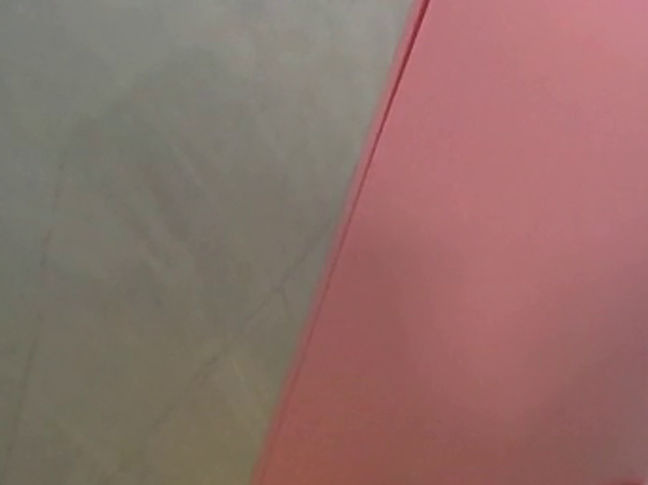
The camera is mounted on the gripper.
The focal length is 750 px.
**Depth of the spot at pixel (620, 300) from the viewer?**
10.8cm

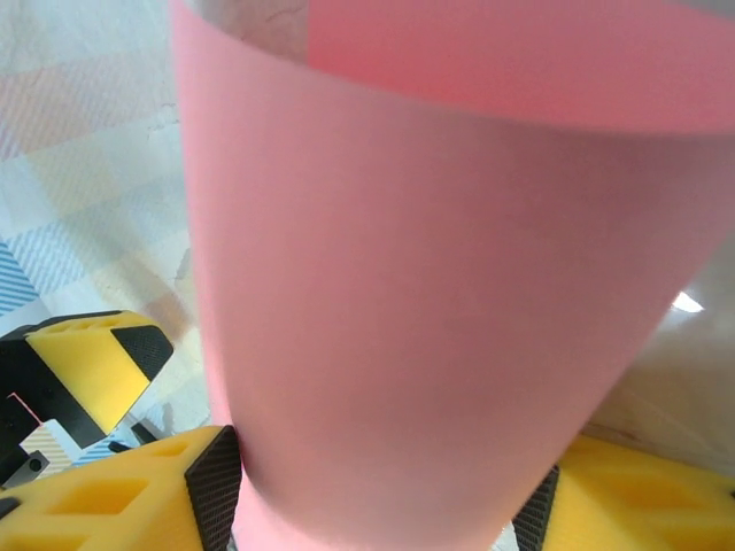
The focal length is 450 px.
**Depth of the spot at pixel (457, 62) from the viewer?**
6.3cm

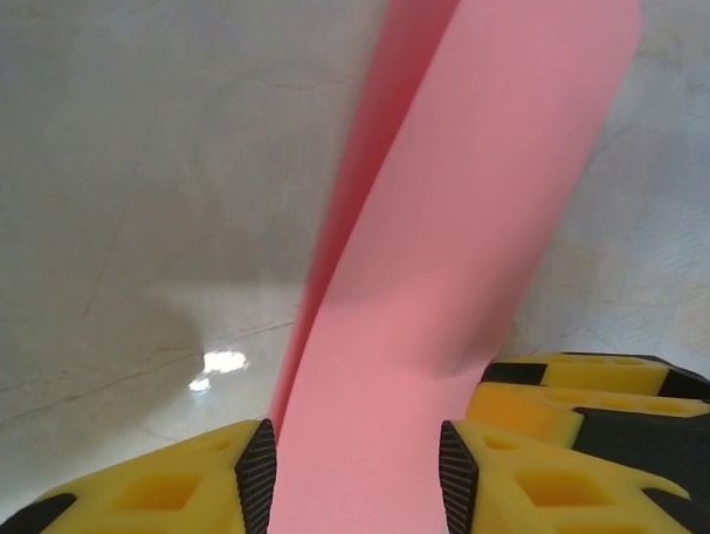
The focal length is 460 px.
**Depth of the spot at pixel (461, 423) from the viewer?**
8.4cm

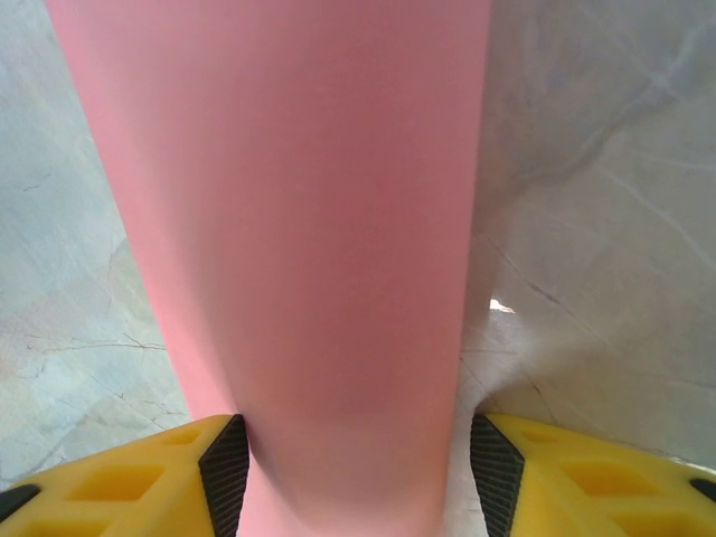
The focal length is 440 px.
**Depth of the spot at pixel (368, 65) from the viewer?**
6.3cm

